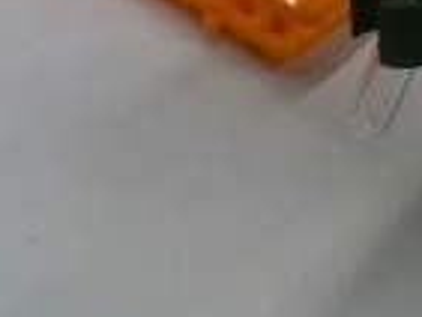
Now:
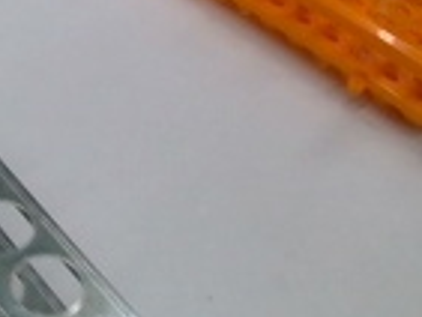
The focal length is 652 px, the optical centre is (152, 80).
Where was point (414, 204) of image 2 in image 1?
[266, 137]
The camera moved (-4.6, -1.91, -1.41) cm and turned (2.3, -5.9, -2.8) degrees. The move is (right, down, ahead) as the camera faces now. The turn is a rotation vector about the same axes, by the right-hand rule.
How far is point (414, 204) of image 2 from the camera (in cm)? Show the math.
Same point in image 1: (266, 137)
Lens distortion: small
Without the rotation = (266, 137) rotated by (-2.3, 5.9, 2.8) degrees = (334, 173)
Shift in x = 334 - 414 = -80 px
Pixels from centre = 334 - 152 = 182 px
Depth = (focal length · move right - pixels from centre · move ahead) / shift = (652 · (-4.6) - 182 · (-1.41)) / (-80) = (-2999.2 - (-256.62)) / (-80) = -2742.58 / (-80) = 34.3 cm
